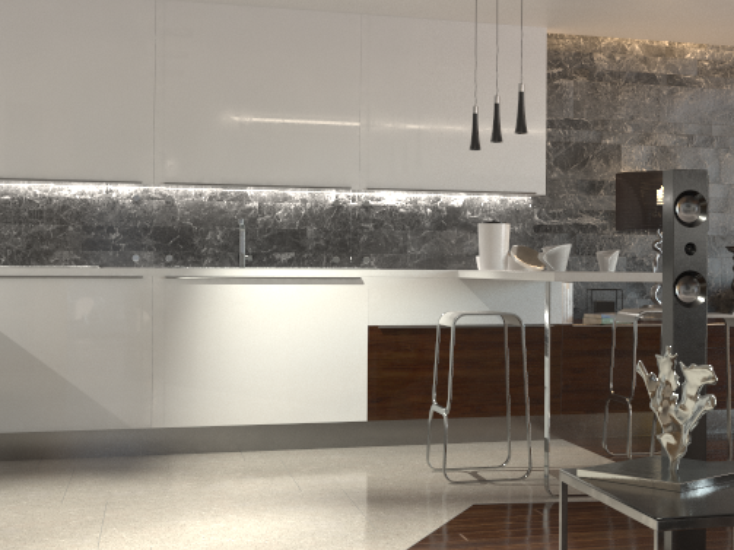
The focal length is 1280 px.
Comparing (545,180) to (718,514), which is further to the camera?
(545,180)

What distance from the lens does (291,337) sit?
725 centimetres

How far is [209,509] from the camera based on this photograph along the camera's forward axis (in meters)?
5.56

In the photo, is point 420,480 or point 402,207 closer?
point 420,480

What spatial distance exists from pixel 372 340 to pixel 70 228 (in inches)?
73.1

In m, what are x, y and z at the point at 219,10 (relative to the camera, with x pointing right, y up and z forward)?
(-0.81, 1.50, 7.53)

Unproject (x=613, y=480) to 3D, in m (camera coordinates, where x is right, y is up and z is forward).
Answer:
(0.52, -0.44, 2.69)

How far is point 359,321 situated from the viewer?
731 cm

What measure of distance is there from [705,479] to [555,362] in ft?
16.1

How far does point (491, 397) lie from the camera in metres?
7.43

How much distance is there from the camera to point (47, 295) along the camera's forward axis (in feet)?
23.2

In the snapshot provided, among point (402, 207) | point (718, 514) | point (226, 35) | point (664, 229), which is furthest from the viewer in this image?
point (402, 207)

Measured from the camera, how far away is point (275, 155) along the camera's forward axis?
7585 millimetres

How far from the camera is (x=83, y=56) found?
7.43 m

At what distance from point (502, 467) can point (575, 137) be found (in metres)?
2.63

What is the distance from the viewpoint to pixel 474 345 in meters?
7.41

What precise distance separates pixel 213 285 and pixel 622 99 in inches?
116

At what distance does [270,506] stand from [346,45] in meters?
3.11

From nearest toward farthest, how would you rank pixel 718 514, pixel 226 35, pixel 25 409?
1. pixel 718 514
2. pixel 25 409
3. pixel 226 35

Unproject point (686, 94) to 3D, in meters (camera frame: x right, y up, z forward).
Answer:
(2.12, 1.21, 8.35)

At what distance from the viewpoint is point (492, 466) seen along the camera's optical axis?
657cm

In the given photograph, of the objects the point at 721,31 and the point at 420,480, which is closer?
the point at 420,480

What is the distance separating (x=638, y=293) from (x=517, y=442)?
152 cm
